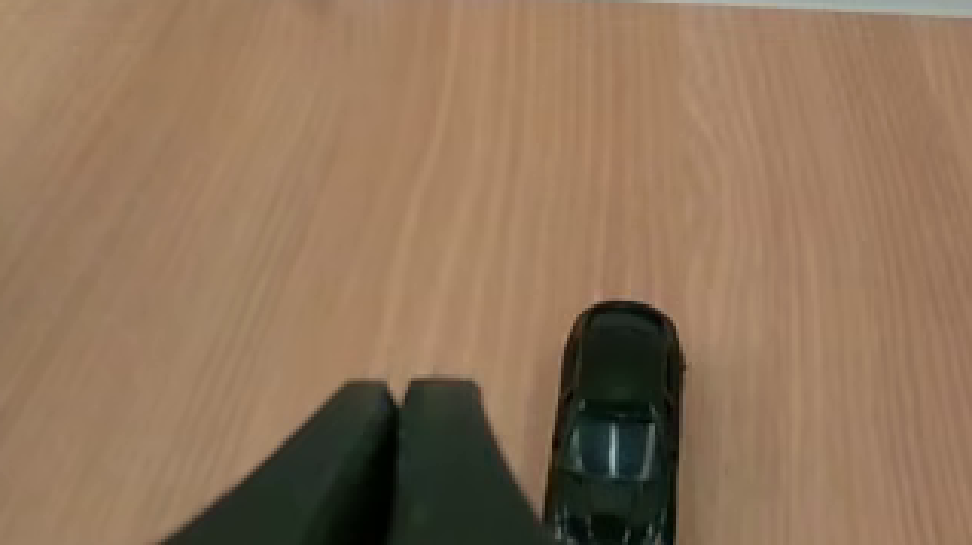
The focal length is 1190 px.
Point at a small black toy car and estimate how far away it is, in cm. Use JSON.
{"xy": [617, 421], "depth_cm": 25.0}
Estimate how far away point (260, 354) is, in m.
0.288
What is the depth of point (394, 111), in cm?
37.1
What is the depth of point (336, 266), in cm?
31.4
